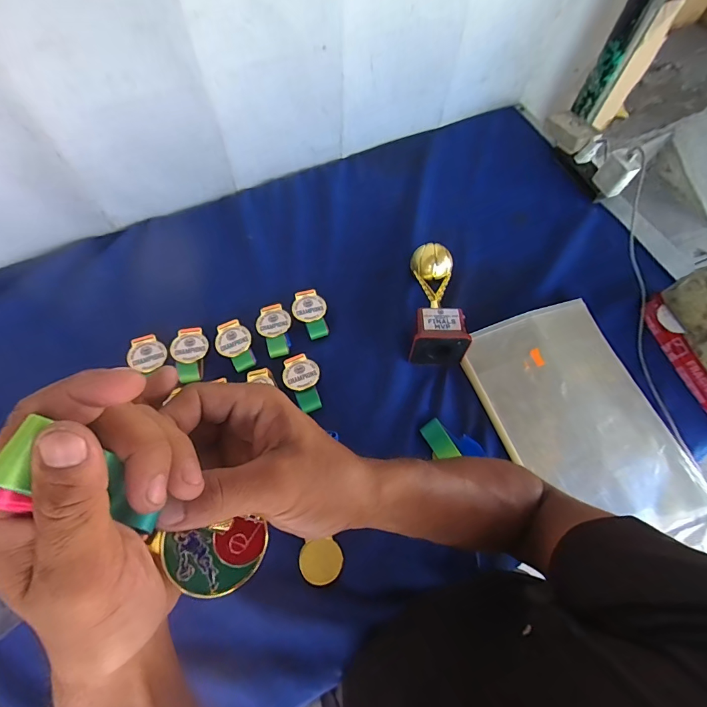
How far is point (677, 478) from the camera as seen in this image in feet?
1.557

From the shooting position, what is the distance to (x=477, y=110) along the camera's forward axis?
764mm

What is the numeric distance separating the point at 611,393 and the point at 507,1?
1.979ft

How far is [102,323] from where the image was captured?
54.4 centimetres

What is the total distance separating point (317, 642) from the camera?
1.367 feet

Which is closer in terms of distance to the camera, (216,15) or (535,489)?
(535,489)

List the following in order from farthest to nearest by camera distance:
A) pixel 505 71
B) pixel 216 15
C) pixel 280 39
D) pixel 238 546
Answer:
1. pixel 505 71
2. pixel 280 39
3. pixel 216 15
4. pixel 238 546

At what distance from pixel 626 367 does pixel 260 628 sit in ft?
1.808

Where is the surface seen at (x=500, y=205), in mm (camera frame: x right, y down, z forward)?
(239, -242, 646)

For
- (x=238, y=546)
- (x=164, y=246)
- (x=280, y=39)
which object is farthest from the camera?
(x=164, y=246)

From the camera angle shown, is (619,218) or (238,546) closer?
(238,546)

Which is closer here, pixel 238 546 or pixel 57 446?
pixel 57 446

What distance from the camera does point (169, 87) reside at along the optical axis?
1.675ft

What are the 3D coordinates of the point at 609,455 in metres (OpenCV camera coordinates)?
(0.313, 0.124, 0.485)

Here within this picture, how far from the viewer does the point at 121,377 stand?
0.512 feet

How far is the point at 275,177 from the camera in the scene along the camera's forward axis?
68.9cm

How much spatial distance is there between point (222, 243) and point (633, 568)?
0.620 m

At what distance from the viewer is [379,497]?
236 mm

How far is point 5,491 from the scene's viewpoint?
138 millimetres

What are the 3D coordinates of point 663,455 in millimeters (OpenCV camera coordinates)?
(378, 125, 483)

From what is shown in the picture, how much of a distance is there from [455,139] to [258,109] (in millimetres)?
366

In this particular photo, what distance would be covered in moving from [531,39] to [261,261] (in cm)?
60.2

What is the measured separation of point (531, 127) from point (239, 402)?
0.800m
